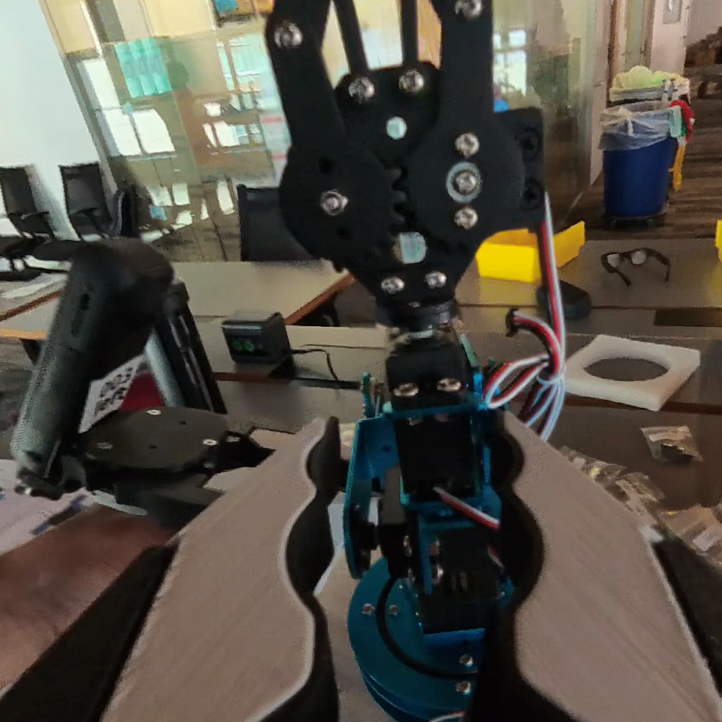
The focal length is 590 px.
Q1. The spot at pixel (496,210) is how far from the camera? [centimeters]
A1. 13.8 cm

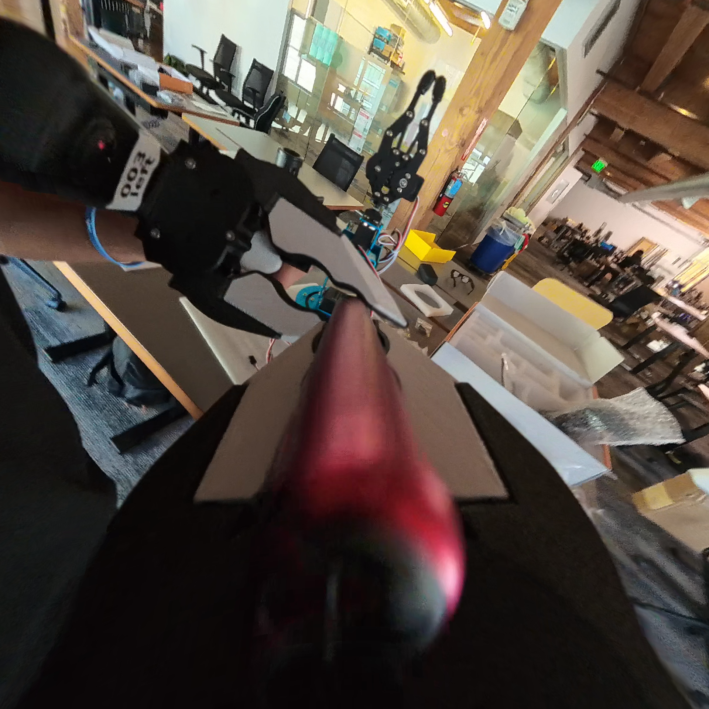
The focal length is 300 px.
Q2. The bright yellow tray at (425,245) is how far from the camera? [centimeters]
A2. 181.9 cm

